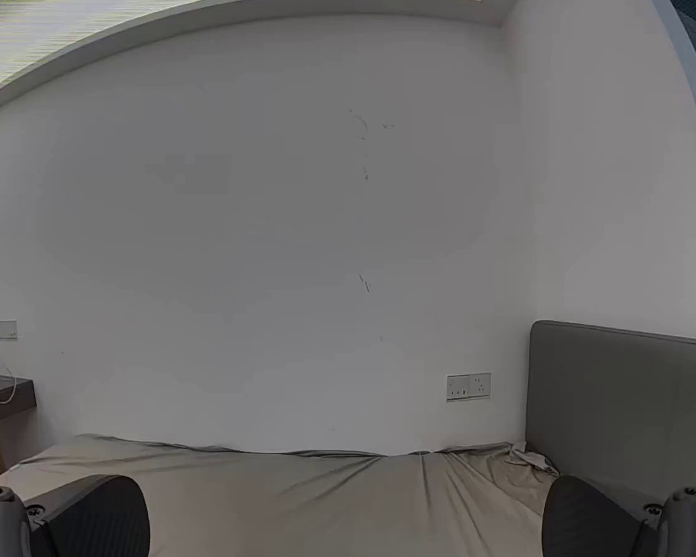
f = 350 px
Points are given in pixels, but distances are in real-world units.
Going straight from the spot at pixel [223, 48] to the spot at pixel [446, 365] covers 1.6 metres.
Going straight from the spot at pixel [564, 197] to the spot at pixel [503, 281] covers 0.4 metres.
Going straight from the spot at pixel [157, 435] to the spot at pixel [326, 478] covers 0.7 metres.
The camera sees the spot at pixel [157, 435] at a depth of 1.2 metres.
